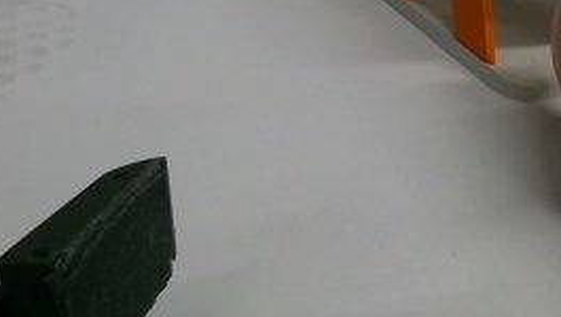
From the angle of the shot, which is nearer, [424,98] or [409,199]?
[409,199]

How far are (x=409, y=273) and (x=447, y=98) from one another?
0.474ft

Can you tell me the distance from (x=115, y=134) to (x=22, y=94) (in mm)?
56

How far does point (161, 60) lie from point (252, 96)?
6.1 centimetres

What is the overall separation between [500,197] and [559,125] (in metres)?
0.097

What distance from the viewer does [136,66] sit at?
0.876 ft

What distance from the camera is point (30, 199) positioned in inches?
7.31

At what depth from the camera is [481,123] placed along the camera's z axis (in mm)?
262

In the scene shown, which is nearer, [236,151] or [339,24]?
[236,151]

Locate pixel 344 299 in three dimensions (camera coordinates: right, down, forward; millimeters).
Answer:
(23, 51, 165)

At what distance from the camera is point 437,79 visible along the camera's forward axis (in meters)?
0.297

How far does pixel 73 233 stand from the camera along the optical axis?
0.225 ft

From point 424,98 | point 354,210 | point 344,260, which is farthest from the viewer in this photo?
point 424,98

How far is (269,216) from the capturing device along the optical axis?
0.627ft

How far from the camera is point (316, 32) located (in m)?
0.328

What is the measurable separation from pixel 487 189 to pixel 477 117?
0.215 ft

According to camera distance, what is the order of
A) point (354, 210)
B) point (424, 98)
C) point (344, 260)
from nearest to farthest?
point (344, 260) < point (354, 210) < point (424, 98)

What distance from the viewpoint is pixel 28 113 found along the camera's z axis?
225 mm

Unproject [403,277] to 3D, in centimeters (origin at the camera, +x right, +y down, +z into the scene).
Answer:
(4.7, 4.6, 17.4)

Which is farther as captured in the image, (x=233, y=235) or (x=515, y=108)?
(x=515, y=108)

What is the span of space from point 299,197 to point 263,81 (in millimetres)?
94

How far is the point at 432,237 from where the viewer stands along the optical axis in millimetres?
190

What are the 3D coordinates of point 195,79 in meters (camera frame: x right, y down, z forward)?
(-0.047, -0.045, 0.264)
